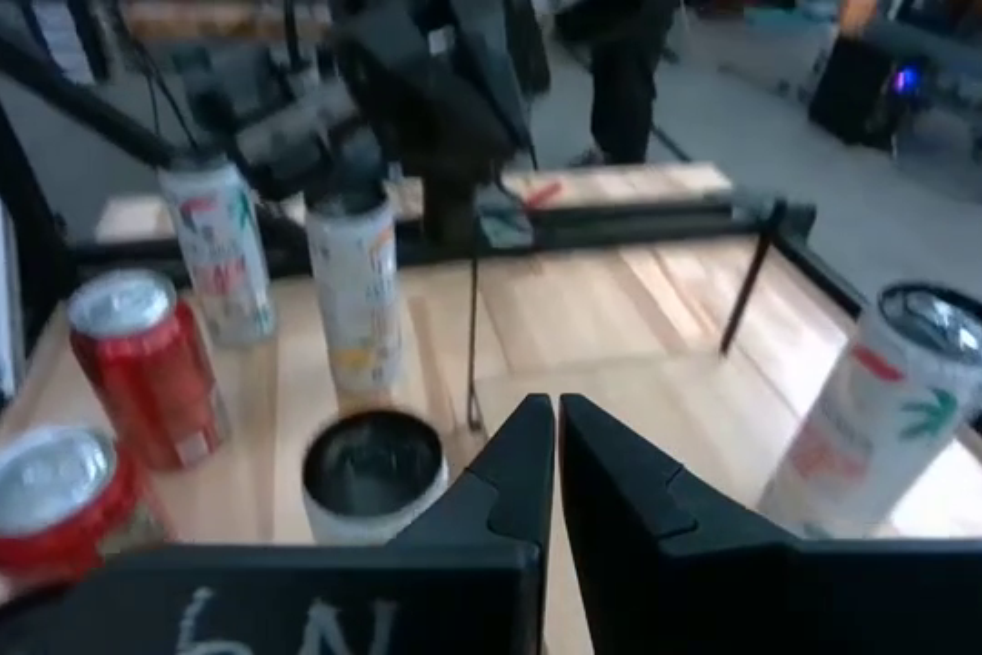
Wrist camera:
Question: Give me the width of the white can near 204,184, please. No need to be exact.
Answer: 2 in

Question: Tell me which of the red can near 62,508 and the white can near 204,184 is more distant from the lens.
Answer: the white can

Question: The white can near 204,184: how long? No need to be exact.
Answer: 6 in

